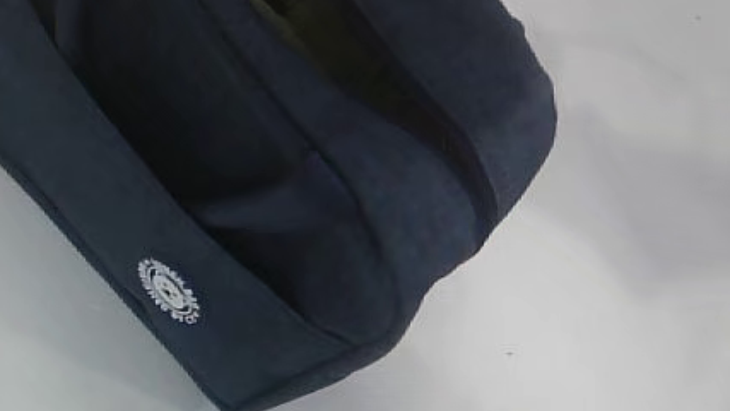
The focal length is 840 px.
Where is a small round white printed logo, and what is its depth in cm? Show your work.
Position in the image: (168, 293)
Endpoints: (141, 261), (196, 322)
Size in the image = √((196 - 141)² + (322 - 261)²) = 82 px
Physical size ≈ 3.4 cm
Distance from the camera = focal length × physical size / size in the image = 840 × 3.4 / 82 = 34.8 cm
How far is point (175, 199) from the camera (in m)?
0.304
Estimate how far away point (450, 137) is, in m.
0.287
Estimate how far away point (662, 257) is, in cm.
54.3
